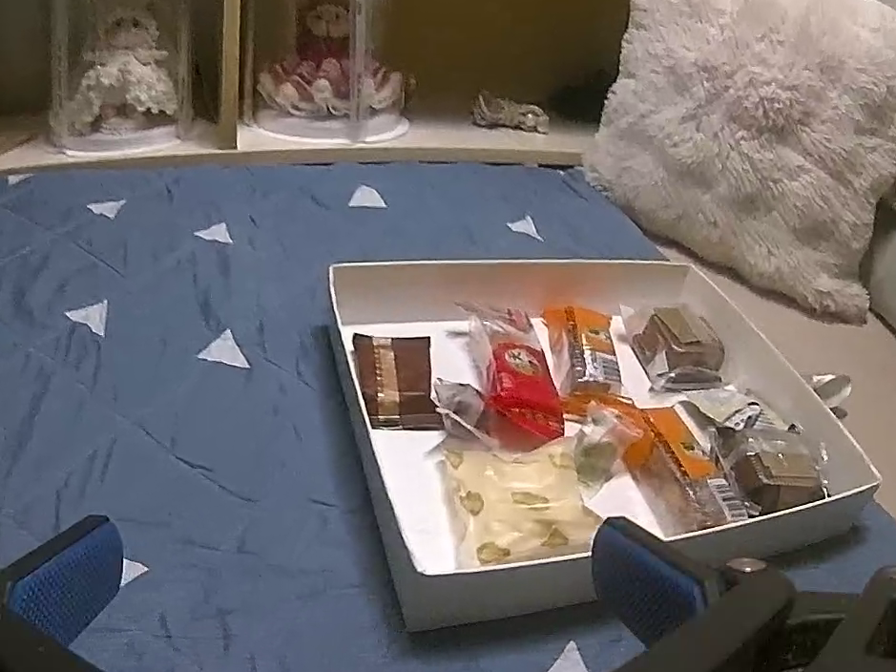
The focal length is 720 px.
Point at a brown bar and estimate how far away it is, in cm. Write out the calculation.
Location: (396, 379)
Opposite edges: (359, 387), (430, 376)
Size in the image = √((430 − 359)² + (387 − 376)²) = 72 px
Physical size ≈ 4.9 cm
Depth = focal length × physical size / size in the image = 720 × 4.9 / 72 = 49.0 cm
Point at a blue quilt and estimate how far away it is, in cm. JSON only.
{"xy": [25, 346], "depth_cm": 46.6}
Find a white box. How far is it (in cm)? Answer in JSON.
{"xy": [635, 274], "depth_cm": 57.1}
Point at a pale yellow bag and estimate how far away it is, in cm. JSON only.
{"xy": [517, 506], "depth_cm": 37.1}
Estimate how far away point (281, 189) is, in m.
0.692
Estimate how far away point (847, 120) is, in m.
0.575
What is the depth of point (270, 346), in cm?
50.6
